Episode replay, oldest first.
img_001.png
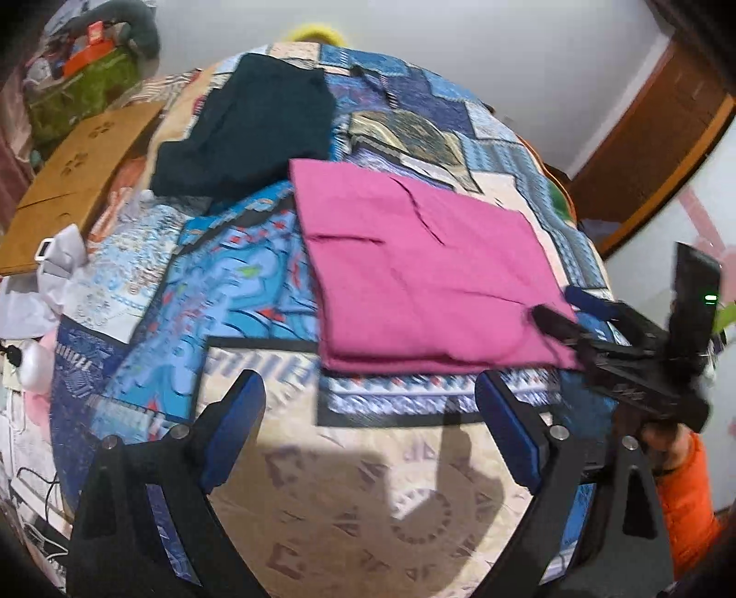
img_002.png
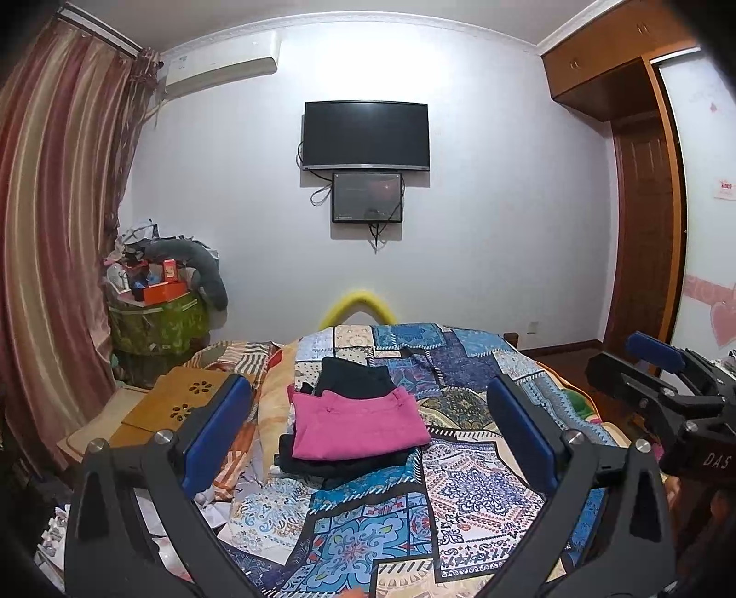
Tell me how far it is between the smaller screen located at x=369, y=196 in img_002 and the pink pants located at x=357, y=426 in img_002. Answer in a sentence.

The straight-line distance between the smaller screen located at x=369, y=196 in img_002 and the pink pants located at x=357, y=426 in img_002 is 1.284 meters.

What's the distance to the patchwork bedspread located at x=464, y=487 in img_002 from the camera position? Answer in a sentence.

The patchwork bedspread located at x=464, y=487 in img_002 is at a depth of 0.340 meters.

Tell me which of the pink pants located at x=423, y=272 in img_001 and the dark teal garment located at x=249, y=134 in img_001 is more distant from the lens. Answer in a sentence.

Between the dark teal garment located at x=249, y=134 in img_001 and the pink pants located at x=423, y=272 in img_001, the one that lies farther from the camera is the dark teal garment.

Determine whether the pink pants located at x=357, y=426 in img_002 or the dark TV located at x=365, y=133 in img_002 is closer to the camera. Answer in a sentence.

Weighing the pink pants located at x=357, y=426 in img_002 against the dark TV located at x=365, y=133 in img_002 for camera distance, the nearer is the pink pants.

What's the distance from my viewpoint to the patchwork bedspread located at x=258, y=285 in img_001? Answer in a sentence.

As far as I can tell, the patchwork bedspread located at x=258, y=285 in img_001 is 0.165 meters from the camera.

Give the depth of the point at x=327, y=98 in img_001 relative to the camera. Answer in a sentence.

The depth of the point at x=327, y=98 in img_001 is 0.381 meters.

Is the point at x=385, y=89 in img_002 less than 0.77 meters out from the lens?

No

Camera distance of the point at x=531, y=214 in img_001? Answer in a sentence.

Relative to the camera, the point at x=531, y=214 in img_001 sits at a depth of 0.406 meters.

